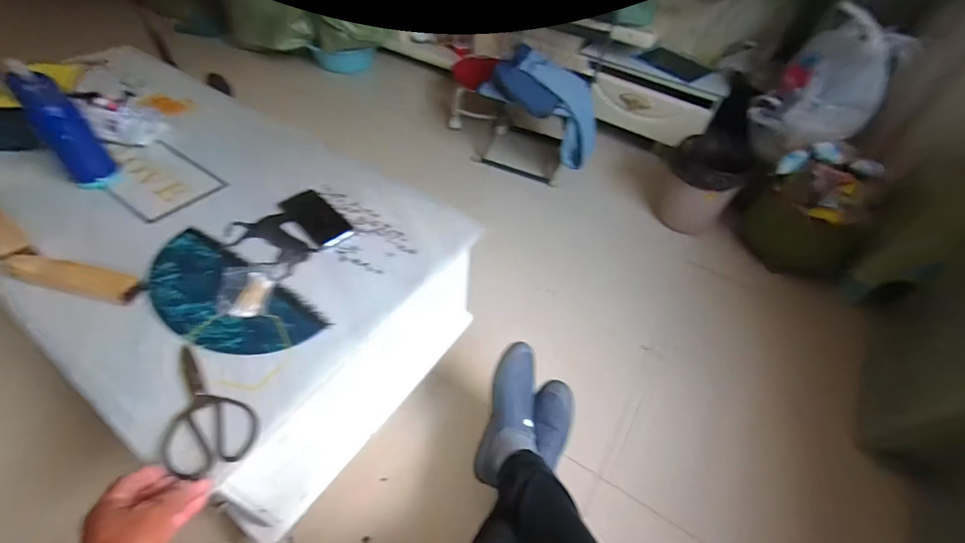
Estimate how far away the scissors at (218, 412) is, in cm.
53.6
